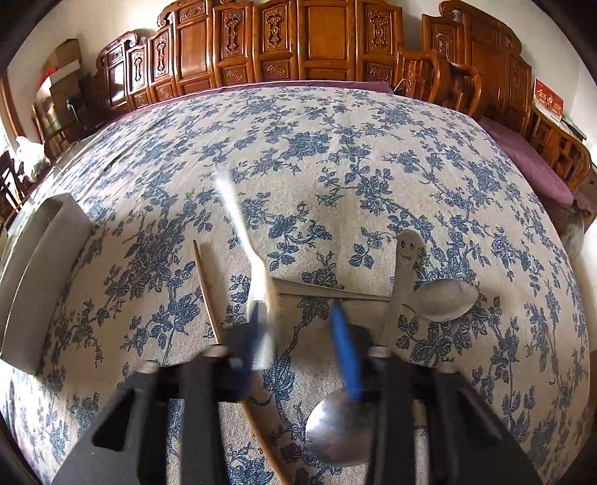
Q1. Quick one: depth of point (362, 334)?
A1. 0.091 meters

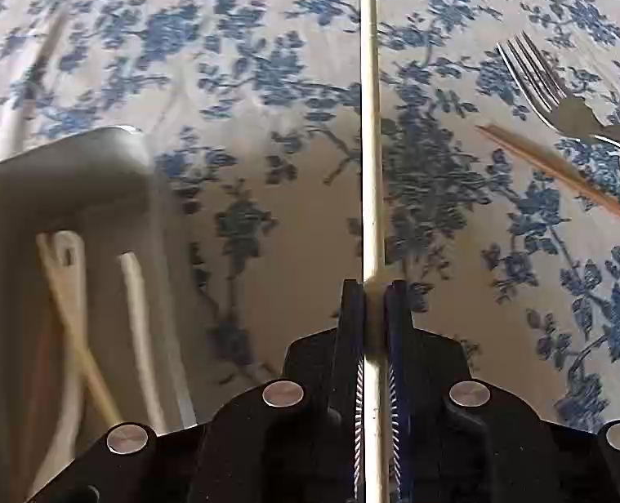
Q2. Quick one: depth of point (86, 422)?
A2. 0.202 meters

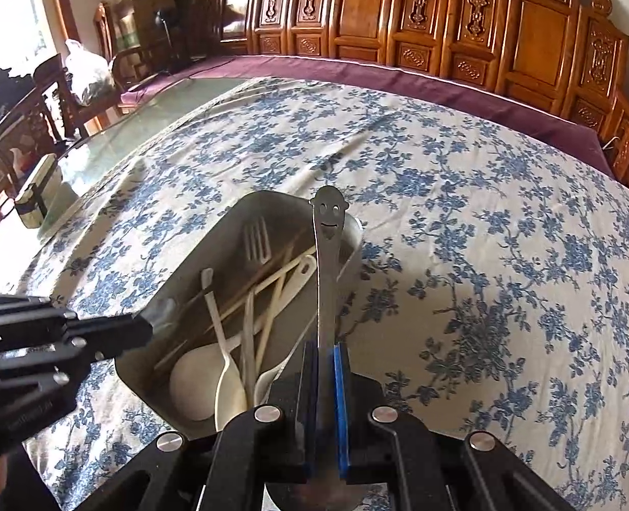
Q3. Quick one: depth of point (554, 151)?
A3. 0.424 meters

